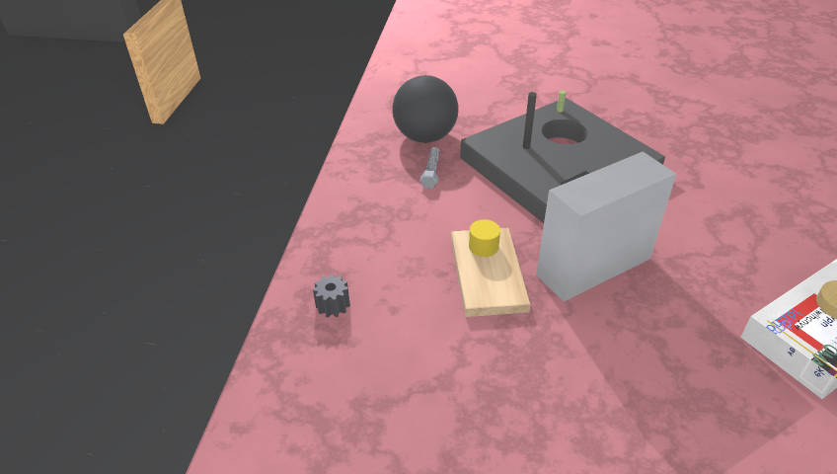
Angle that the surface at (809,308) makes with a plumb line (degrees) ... 90 degrees
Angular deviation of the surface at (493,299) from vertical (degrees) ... 90 degrees
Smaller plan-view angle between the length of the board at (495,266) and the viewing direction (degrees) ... 4 degrees
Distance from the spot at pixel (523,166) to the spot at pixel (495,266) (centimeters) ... 10.5 cm
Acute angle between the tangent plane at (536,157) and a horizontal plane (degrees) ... 0 degrees
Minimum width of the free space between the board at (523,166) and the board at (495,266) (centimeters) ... 3.1 cm
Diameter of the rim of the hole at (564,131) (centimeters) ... 3.9 cm
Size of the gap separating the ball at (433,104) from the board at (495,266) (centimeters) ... 10.9 cm
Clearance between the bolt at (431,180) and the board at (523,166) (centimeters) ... 1.8 cm
